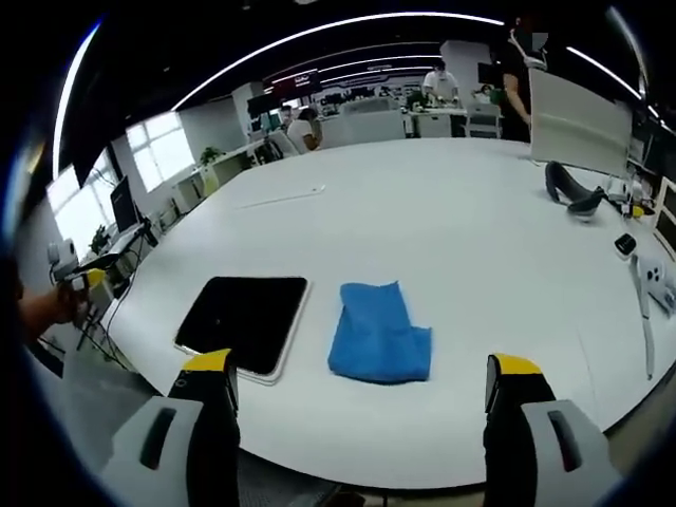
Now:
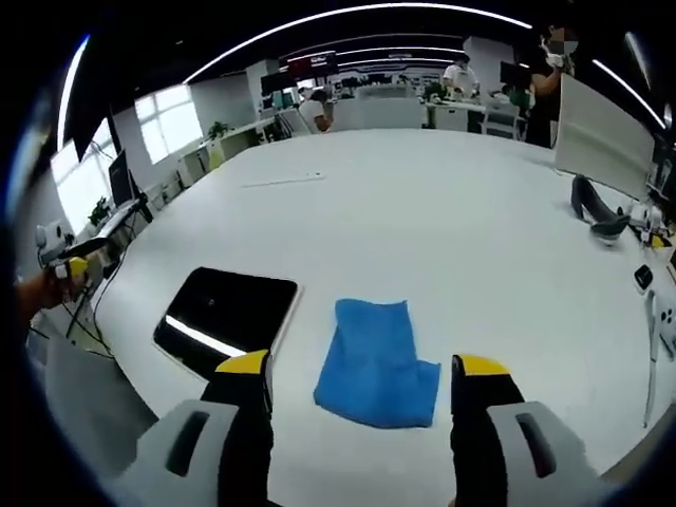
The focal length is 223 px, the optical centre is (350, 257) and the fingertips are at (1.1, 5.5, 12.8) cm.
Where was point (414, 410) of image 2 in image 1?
[413, 367]
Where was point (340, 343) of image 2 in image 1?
[347, 319]
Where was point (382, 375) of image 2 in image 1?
[383, 341]
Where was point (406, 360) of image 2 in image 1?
[402, 327]
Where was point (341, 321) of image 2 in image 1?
[347, 301]
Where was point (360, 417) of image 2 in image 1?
[368, 377]
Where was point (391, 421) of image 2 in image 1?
[394, 378]
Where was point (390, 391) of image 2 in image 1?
[391, 353]
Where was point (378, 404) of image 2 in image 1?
[382, 364]
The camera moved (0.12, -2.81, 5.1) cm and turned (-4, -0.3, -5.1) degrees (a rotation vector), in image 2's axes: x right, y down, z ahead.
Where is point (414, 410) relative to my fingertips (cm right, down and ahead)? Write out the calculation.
Same point in image 1: (413, 367)
Lens distortion: too large to triangulate
Estimated depth ≈ 14.3 cm
Right of the camera ≈ 5.2 cm
Down from the camera ≈ 12.3 cm
From the fingertips = (right, down, depth) − fingertips = (5.2, 12.3, 14.3) − (1.1, 5.5, 12.8) = (4.1, 6.8, 1.5) cm
Between the fingers? no
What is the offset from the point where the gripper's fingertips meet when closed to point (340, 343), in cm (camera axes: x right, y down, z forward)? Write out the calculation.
Same point in image 1: (347, 319)
Lens distortion: small
Without the rotation = (347, 319) rotated by (4, 0.3, 5.1) degrees = (343, 302)
Disparity in y = 302 − 343 = -41 px
Pixels from centre = 302 − 257 = 45 px
Depth = (focal length × move down − pixels from centre × move ahead) ÷ disparity = (223 × (-2.81) − 45 × 5.1) ÷ (-41) = (-626.63 − 229.5) ÷ (-41) = -856.13 ÷ (-41) = 20.9 cm
Right of the camera ≈ -0.9 cm
Down from the camera ≈ 8.6 cm
From the fingertips = (right, down, depth) − fingertips = (-0.9, 8.6, 20.9) − (1.1, 5.5, 12.8) = (-2.0, 3.1, 8.1) cm
Between the fingers? no
